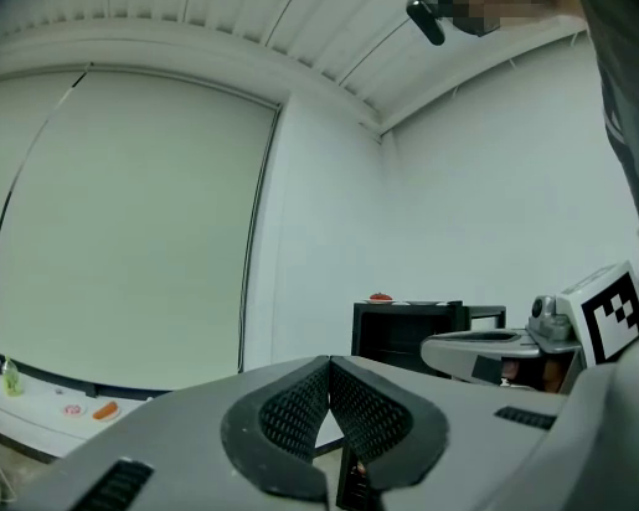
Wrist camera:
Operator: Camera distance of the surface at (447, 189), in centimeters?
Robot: approx. 115.9 centimeters
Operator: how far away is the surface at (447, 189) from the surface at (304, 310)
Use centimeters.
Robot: approx. 128.6 centimeters
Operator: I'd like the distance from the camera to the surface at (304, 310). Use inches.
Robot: approx. 39.3 inches
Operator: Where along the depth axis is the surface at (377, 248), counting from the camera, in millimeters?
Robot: approx. 1396 millimeters
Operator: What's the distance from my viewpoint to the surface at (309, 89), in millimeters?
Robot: approx. 1302 millimeters
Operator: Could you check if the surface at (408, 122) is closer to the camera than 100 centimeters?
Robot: no
